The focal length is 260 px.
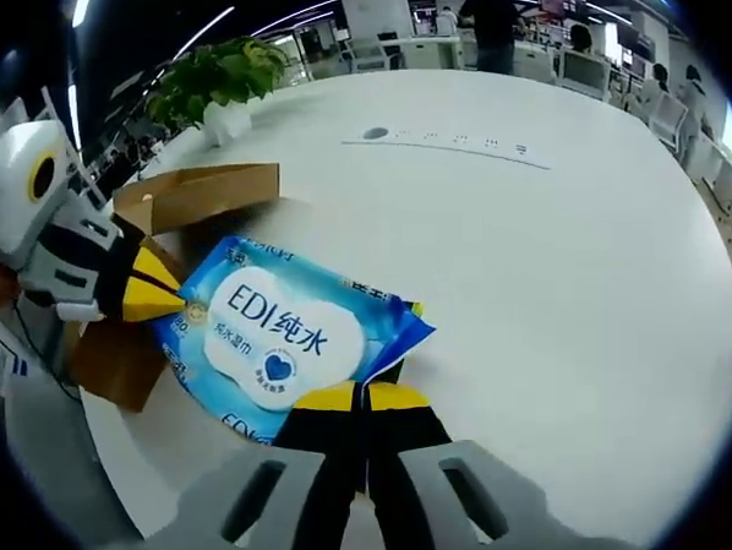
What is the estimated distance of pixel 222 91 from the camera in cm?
39.8

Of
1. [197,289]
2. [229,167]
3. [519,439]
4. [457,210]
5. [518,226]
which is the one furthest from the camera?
[229,167]

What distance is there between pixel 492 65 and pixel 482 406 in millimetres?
2724

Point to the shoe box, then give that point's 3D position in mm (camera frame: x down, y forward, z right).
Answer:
(195,195), at (-66, 175, -143)

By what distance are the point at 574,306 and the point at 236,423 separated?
230 millimetres

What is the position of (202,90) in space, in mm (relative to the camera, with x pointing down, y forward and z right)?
(-419, 383, -370)

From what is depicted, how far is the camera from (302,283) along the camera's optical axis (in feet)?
0.511

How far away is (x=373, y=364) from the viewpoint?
0.416ft

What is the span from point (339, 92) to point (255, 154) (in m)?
0.355

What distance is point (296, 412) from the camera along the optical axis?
0.256 ft

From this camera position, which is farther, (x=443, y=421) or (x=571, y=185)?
(x=571, y=185)

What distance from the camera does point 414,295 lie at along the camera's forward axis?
17.7 cm

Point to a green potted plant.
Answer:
(220, 77)

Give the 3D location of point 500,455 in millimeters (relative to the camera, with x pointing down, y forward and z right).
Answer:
(100, 103, 75)

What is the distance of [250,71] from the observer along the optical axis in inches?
15.83

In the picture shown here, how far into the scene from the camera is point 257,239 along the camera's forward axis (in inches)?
9.95

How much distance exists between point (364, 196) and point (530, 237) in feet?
0.540

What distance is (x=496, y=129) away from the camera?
0.302 meters

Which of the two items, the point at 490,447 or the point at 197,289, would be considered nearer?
the point at 490,447
